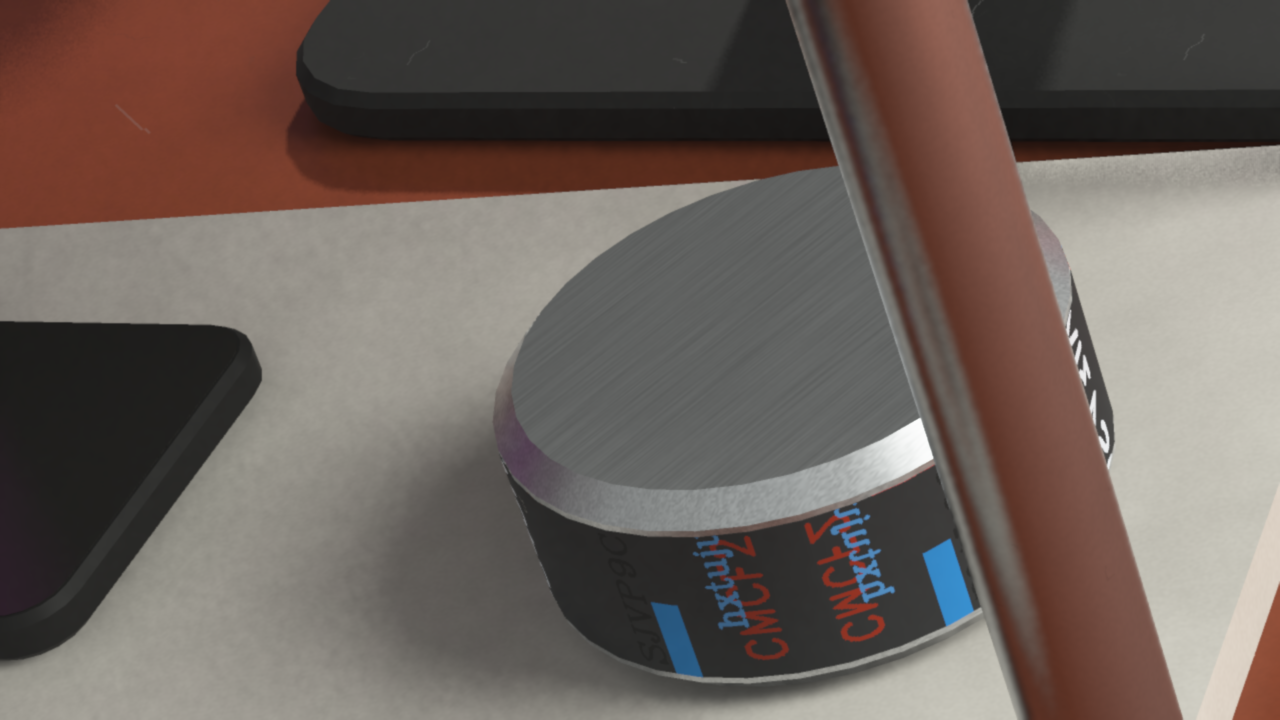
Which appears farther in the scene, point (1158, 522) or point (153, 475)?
point (153, 475)

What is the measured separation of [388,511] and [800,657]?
9.6 centimetres

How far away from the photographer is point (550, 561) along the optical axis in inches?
30.13

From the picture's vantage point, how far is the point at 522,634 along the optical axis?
0.783 m

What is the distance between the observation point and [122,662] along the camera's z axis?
0.807 meters

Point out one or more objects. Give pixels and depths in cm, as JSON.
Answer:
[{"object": "can", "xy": [742, 446], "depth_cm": 74.2}]

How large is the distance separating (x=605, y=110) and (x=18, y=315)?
0.339 ft

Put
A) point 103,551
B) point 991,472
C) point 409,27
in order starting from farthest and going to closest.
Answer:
point 409,27 > point 103,551 > point 991,472

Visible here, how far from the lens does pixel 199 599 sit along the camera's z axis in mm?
815

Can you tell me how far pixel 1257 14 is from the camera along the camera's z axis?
0.863m

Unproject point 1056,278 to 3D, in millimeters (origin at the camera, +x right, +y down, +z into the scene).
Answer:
(58, -11, 758)

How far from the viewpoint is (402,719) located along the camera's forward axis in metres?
0.774

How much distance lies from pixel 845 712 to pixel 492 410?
110 mm

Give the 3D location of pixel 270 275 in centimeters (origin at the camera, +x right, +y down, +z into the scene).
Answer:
(-6.0, -1.4, 88.6)

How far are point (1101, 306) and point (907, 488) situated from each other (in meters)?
0.085

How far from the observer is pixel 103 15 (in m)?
0.999

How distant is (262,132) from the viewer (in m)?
0.946

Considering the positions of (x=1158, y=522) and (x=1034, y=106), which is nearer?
(x=1158, y=522)
